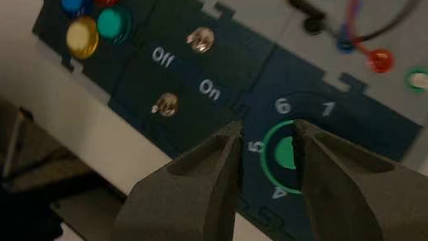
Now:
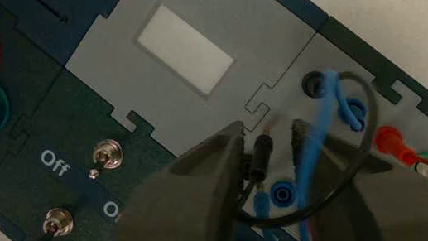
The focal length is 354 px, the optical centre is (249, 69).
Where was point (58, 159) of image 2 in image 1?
[165, 53]
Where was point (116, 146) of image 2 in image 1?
[207, 32]
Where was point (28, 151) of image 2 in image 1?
[144, 51]
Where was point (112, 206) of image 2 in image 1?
[206, 84]
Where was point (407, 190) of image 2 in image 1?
on the gripper
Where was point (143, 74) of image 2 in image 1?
out of view
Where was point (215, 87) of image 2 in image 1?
out of view
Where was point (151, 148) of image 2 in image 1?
[234, 28]
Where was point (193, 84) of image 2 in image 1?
out of view
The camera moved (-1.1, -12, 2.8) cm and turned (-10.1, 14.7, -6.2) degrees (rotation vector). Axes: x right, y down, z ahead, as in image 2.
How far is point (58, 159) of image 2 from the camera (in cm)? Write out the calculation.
In image 1: (165, 53)
Lens distortion: small
With the camera's turn undone = (165, 53) rotated by (10.1, -14.7, 6.2) degrees = (63, -32)
Parallax in y = -32 − 159 = -191 px
Pixels from centre = -32 − 69 = -101 px
Depth = (focal length × move down − pixels from centre × move ahead) ÷ parallax = (354 × (-12) − (-101) × 2.8) ÷ (-191) = (-4248 − (-282.8)) ÷ (-191) = -3965.2 ÷ (-191) = 20.8 cm
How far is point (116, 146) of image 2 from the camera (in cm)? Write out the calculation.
In image 1: (207, 32)
Lens distortion: small
With the camera's turn undone = (207, 32) rotated by (10.1, -14.7, 6.2) degrees = (115, -48)
Parallax in y = -48 − 146 = -194 px
Pixels from centre = -48 − 69 = -117 px
Depth = (focal length × move down − pixels from centre × move ahead) ÷ parallax = (354 × (-12) − (-117) × 2.8) ÷ (-194) = (-4248 − (-327.6)) ÷ (-194) = -3920.4 ÷ (-194) = 20.2 cm
